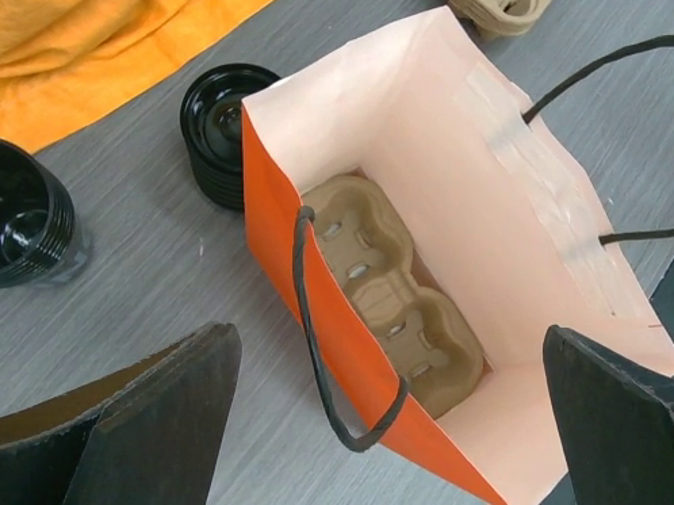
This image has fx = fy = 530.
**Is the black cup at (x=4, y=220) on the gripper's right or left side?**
Left.

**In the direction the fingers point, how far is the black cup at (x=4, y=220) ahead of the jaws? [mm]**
192 mm.

